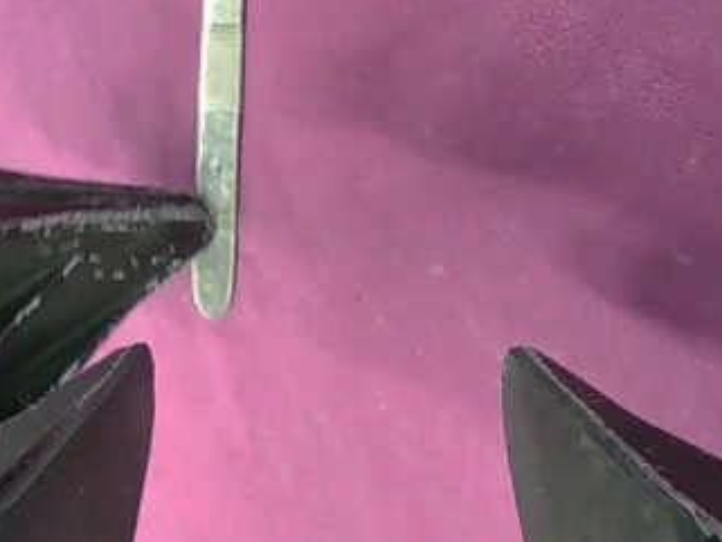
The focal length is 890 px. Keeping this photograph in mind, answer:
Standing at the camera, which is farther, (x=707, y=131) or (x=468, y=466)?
(x=468, y=466)

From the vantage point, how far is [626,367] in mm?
167

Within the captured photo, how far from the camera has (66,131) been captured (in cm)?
26.3

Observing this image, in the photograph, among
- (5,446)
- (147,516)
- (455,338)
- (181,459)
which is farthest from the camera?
(147,516)

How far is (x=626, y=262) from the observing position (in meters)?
0.157

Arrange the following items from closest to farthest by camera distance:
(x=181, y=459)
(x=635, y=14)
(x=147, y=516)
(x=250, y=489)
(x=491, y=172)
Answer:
1. (x=635, y=14)
2. (x=491, y=172)
3. (x=250, y=489)
4. (x=181, y=459)
5. (x=147, y=516)

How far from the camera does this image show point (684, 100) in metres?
0.137

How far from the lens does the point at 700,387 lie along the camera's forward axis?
158 millimetres

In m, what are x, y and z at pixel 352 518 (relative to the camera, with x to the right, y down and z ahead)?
(-0.003, 0.070, 0.253)

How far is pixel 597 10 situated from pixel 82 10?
0.146m

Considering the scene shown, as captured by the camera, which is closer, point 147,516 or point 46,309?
point 46,309

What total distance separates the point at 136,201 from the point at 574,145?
4.17 inches

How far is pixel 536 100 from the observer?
0.154 m

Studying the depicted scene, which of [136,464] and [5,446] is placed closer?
[5,446]

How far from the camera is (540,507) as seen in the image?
0.407 ft

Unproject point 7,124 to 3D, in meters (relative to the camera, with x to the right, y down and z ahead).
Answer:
(-0.115, -0.048, 0.285)

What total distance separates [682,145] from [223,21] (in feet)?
0.342

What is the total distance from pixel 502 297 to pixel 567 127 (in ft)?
0.135

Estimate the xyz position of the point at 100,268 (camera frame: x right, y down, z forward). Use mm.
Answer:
(-60, -1, 201)

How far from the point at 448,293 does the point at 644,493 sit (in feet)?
0.342

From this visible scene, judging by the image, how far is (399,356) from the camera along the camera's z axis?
209mm

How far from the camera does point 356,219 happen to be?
19.7cm

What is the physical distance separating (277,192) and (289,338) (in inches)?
1.71
